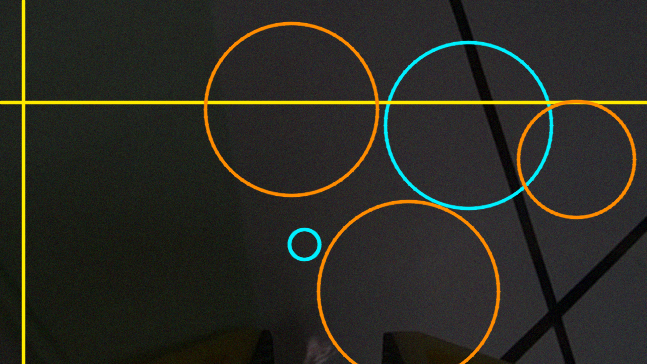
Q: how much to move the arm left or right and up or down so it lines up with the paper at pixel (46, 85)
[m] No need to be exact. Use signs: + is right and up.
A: -0.04, 0.04
